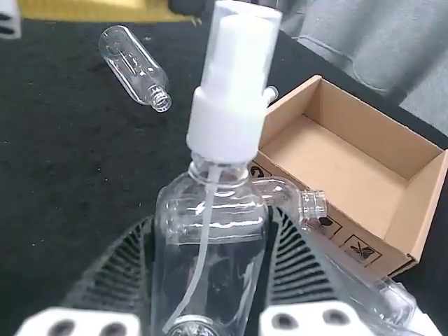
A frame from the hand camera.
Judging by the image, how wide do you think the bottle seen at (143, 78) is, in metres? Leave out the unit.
0.041
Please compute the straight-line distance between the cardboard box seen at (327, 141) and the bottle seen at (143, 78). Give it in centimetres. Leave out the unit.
19.7
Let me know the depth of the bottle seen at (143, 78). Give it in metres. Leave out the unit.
0.300
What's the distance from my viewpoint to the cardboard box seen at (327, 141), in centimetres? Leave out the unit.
33.7
